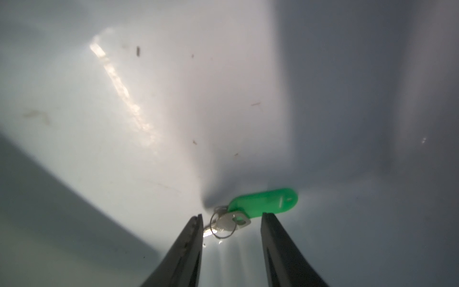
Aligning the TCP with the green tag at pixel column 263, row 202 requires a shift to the right.
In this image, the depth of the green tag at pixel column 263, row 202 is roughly 4in.
